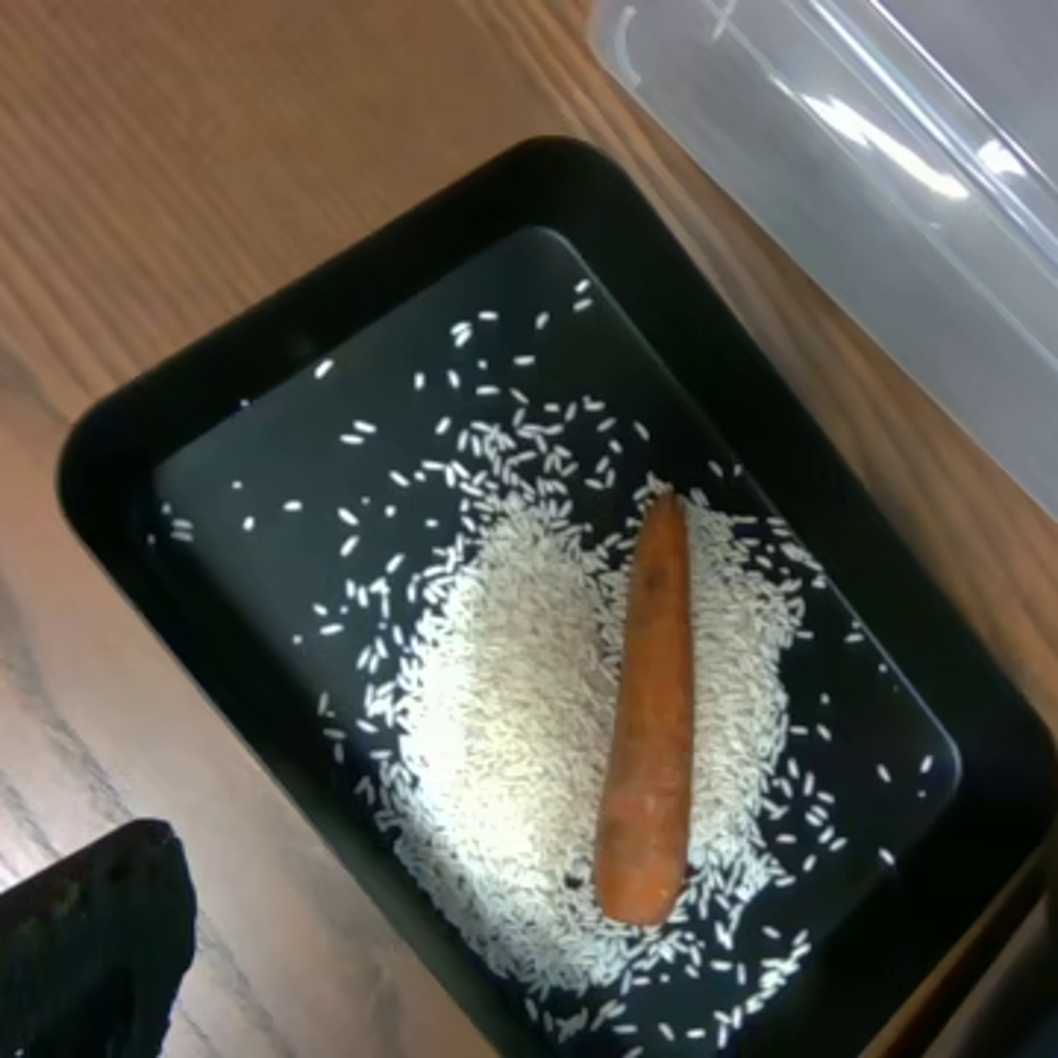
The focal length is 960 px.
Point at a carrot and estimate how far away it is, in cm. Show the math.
Location: (642, 847)
Endpoints: (632, 920), (683, 509)
Span in the image = √((683 - 632)² + (920 - 509)²) = 414 px
Actual span ≈ 12.6 cm
Distance from the camera = focal length × actual span / span in the image = 960 × 12.6 / 414 = 29.2 cm
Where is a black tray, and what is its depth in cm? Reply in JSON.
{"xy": [210, 442], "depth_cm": 28.4}
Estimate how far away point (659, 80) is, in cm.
32.5
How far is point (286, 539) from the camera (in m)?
0.286
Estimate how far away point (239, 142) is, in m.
0.303
